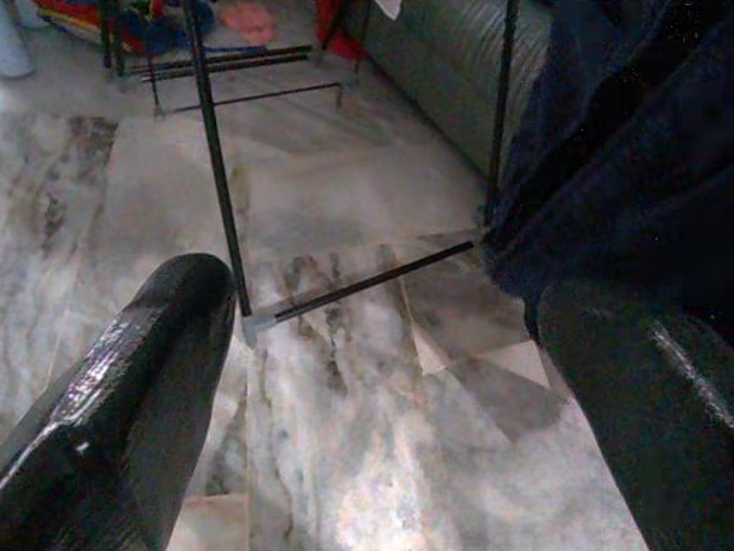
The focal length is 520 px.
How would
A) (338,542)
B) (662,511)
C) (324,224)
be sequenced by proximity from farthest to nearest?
1. (324,224)
2. (338,542)
3. (662,511)

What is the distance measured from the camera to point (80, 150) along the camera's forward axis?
1.046 m

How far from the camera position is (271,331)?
87.9cm

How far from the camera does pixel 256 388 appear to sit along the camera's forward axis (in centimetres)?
81.2

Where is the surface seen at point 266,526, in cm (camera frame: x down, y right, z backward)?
(33.9, -13.6, -69.8)

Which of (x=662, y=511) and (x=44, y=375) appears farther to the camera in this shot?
(x=44, y=375)

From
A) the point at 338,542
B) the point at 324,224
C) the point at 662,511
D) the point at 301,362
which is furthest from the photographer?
the point at 324,224

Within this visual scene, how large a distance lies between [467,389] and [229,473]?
0.408 metres

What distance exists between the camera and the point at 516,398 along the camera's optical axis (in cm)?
89.5

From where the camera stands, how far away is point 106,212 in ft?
3.168

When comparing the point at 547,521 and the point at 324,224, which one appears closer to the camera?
the point at 547,521

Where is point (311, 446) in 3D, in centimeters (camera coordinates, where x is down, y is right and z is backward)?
(25.6, -8.3, -77.3)

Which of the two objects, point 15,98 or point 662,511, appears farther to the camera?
point 15,98

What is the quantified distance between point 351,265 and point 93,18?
773 millimetres

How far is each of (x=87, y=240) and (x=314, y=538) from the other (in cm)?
64.5

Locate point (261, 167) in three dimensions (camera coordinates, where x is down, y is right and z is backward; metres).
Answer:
(-0.237, -0.233, -1.119)

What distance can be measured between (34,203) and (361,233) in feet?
2.042

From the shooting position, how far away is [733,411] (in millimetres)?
61

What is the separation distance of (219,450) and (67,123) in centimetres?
79.8

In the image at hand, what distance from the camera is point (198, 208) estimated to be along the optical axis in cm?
101.3

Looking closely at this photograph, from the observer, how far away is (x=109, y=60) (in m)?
1.090

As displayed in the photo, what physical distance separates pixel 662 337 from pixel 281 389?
786mm

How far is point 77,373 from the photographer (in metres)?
0.061
